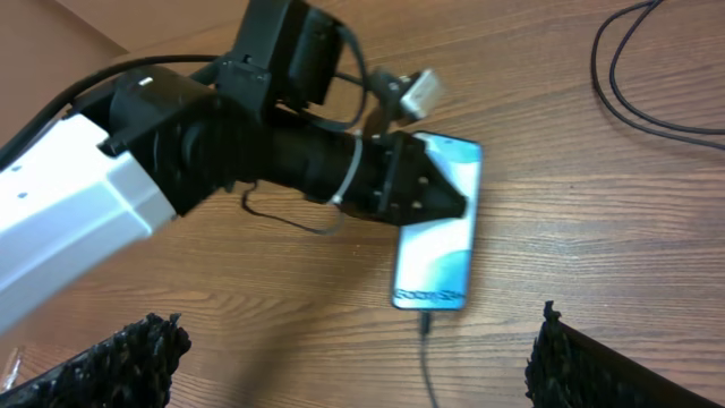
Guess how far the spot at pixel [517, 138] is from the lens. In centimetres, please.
45.5 cm
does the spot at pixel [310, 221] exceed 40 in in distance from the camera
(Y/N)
N
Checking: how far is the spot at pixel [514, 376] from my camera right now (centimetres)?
38.7 cm
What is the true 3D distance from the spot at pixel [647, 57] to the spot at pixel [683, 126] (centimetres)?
9.4 cm
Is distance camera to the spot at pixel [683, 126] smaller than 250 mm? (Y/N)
N
